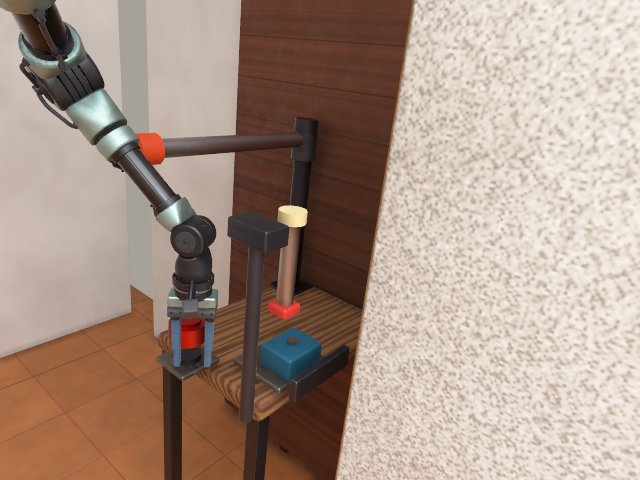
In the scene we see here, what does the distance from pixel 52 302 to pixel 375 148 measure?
1966 mm

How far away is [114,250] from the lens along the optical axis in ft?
8.302

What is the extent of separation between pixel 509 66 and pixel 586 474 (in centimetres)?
53.4

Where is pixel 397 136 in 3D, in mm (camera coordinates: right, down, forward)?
(114, -152, 660)

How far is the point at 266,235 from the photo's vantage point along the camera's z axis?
75.0cm

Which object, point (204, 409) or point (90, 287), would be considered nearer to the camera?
point (204, 409)

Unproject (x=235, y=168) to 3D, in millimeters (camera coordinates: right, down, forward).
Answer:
(-316, -267, 1685)

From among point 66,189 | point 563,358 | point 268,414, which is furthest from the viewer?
point 66,189

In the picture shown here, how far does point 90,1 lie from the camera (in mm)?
2058

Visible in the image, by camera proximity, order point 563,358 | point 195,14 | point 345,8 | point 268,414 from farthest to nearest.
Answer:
point 195,14, point 345,8, point 268,414, point 563,358

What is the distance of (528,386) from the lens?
61.6 centimetres

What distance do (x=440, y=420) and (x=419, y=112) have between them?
477 mm

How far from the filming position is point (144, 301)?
2.882m

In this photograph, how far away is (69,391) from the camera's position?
2.071 metres

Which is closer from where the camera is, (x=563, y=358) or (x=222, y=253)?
(x=563, y=358)

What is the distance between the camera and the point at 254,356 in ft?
2.903

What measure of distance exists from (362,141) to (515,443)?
0.896 m

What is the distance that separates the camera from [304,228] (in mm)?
1454

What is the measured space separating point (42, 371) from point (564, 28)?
2.481 m

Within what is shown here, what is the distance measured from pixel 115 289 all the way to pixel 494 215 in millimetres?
2483

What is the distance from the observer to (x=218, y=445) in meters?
1.876

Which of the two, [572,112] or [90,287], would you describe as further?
[90,287]

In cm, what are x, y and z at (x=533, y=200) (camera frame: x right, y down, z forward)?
(26.6, -4.9, 56.2)
